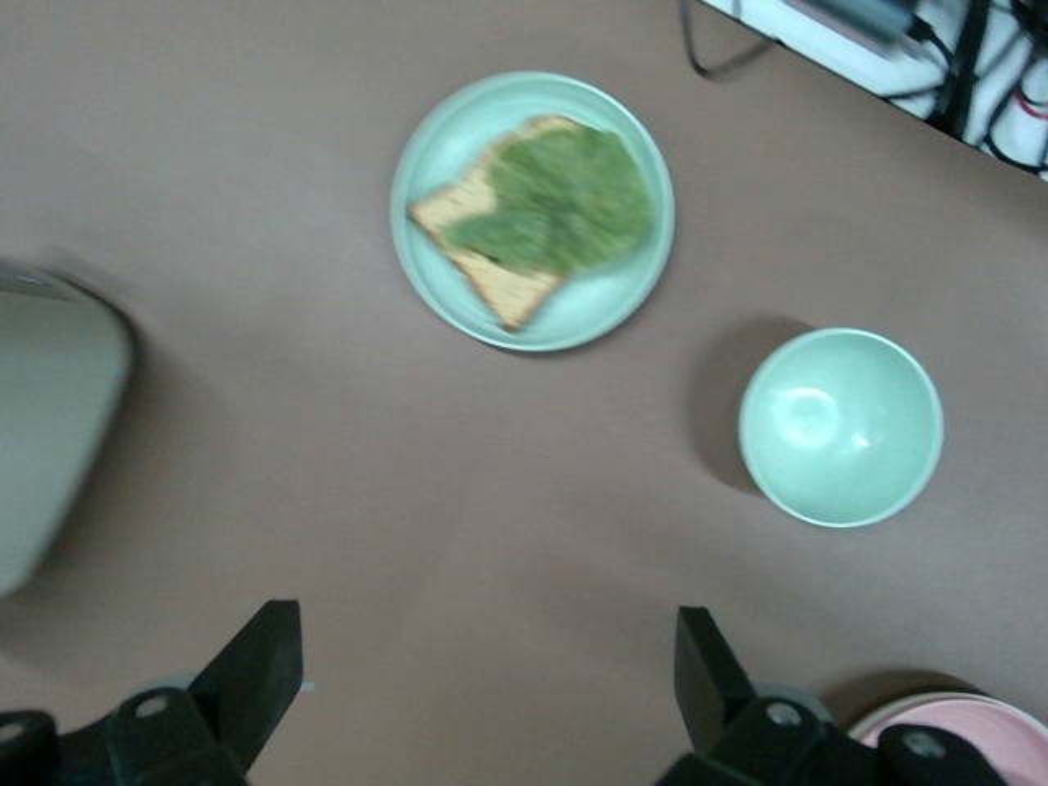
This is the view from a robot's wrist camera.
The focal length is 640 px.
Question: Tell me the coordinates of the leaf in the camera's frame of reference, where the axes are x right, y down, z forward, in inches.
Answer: (0.1, -5.1, 17.4)

